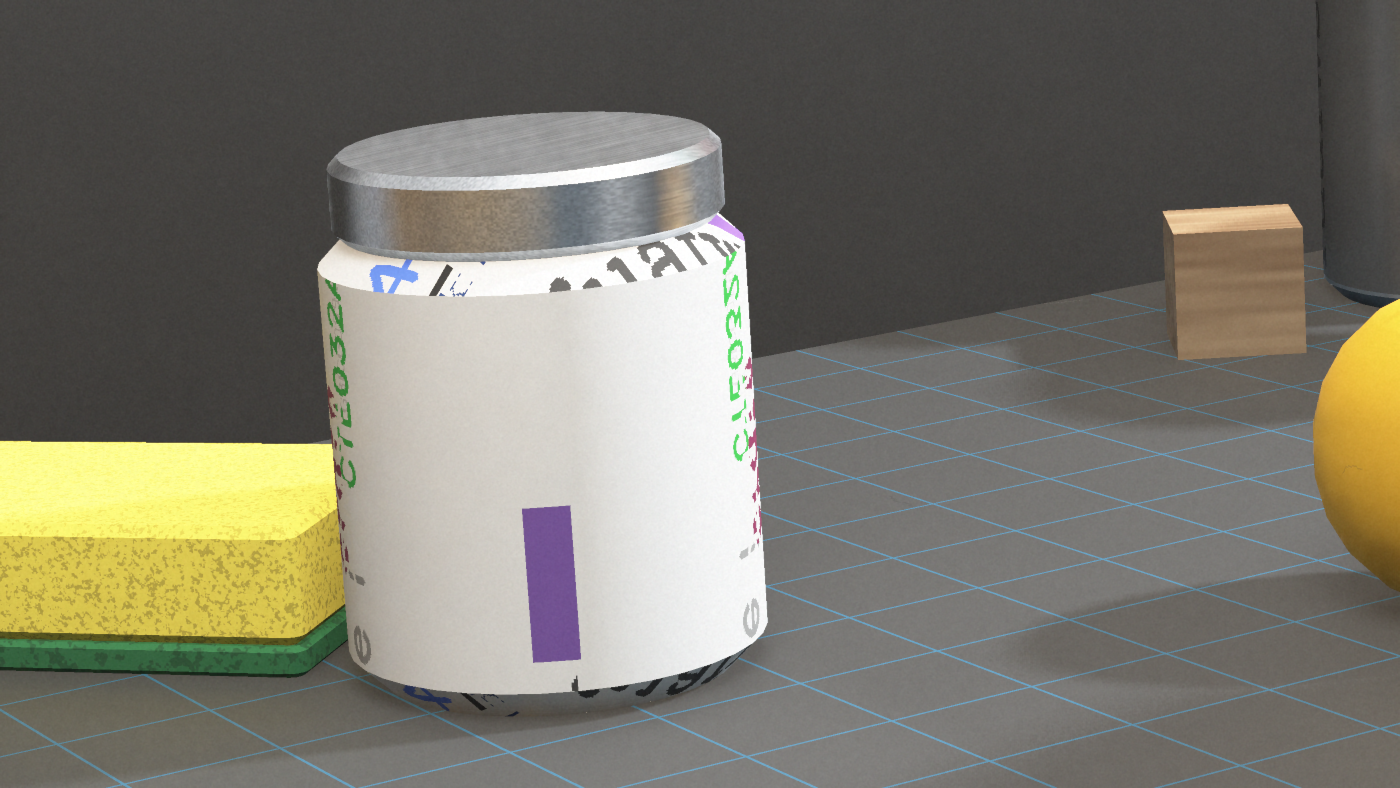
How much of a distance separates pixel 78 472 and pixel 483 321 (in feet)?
0.44

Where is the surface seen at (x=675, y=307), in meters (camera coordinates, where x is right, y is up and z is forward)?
(-0.004, 0.015, 0.731)

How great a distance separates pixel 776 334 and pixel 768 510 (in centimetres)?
51.9

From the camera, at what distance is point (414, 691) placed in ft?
2.45

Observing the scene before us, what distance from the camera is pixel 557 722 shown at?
73.9 centimetres

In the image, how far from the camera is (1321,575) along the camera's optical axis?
31.54 inches

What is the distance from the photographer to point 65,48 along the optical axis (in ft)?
4.09

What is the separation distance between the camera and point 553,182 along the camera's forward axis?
0.72 meters

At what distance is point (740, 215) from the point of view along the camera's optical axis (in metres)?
1.38

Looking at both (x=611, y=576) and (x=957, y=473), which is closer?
(x=611, y=576)

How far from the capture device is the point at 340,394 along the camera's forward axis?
74.7cm

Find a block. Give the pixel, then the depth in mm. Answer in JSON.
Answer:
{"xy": [1234, 281], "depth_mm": 985}

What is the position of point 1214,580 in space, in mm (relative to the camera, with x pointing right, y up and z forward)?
(99, -36, 802)

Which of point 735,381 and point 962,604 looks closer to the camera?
point 735,381

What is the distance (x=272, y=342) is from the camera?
129.7 centimetres

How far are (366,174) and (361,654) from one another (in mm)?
89

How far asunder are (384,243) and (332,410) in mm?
39

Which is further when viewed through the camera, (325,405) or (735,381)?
(325,405)
